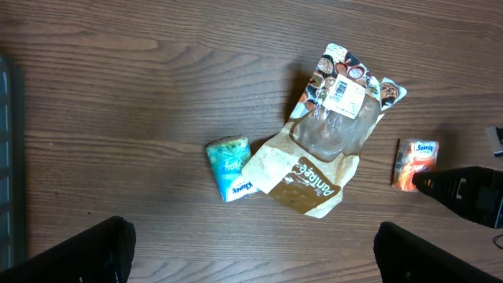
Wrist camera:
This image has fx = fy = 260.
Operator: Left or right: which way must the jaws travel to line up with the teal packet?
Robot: left
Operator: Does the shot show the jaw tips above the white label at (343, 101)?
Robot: No.
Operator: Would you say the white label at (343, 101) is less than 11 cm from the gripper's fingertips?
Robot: No.
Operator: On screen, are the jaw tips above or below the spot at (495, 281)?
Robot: Above.
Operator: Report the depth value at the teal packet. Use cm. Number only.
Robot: 31.0
